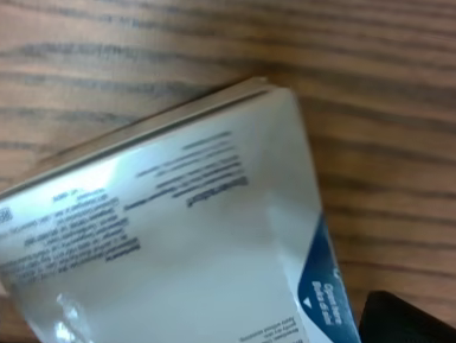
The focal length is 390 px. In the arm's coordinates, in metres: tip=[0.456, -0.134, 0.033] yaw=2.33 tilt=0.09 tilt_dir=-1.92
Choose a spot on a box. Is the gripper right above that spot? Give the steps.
Box: at (154, 246)
Where the gripper would land: (172, 313)
Error right in the image ≈ -0.004 m
Error up in the image ≈ 0.020 m
Image right, in the arm's axes = (cos(yaw), sin(yaw)) = (cos(2.33), sin(2.33)) = (-0.688, 0.725)
Image up, in the arm's axes = (-sin(yaw), cos(yaw)) = (-0.725, -0.688)
Move = error right * image right + error up * image up = -0.004 * (-0.688, 0.725) + 0.020 * (-0.725, -0.688) = (-0.012, -0.017) m
New position = tip + move = (0.456, -0.134) + (-0.012, -0.017) = (0.444, -0.151) m
Distance to move = sqrt((-0.012)^2 + (-0.017)^2) = 0.021 m
Lined up (within 0.02 m)? 0.021 >= 0.02, so no
